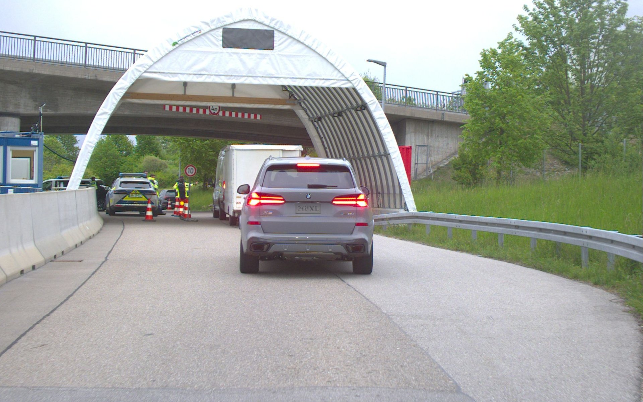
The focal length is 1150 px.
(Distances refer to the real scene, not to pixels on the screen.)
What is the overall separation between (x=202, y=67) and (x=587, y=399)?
27.9 m

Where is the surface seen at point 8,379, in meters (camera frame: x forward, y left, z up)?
(8.50, 2.30, -1.34)

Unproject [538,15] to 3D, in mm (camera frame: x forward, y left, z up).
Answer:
(52890, -10104, 8289)

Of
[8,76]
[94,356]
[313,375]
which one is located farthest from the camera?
[8,76]

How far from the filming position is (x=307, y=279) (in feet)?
55.0

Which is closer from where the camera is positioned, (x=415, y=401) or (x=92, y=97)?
(x=415, y=401)

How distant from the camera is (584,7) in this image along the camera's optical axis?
51.4 metres

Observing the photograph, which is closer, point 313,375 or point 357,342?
point 313,375

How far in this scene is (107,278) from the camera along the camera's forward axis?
16526 mm

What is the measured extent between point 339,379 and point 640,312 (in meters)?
5.53

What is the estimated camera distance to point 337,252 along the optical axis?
1591 centimetres

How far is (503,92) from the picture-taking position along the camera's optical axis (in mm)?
45732

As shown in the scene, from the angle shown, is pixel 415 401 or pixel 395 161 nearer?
pixel 415 401

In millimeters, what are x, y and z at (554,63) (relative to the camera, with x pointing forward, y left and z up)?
(50893, -10431, 5875)

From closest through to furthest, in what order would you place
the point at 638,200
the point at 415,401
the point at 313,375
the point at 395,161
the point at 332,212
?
the point at 415,401 < the point at 313,375 < the point at 332,212 < the point at 638,200 < the point at 395,161

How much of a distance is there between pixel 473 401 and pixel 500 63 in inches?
1552

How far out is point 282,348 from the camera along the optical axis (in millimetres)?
10082

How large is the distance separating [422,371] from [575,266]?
9.28m

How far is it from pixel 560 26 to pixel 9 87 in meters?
24.8

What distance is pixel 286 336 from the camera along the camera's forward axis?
35.3ft

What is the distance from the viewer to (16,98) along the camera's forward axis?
51.6 meters

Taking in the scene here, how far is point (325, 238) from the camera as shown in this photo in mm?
15989

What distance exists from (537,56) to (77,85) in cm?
2126
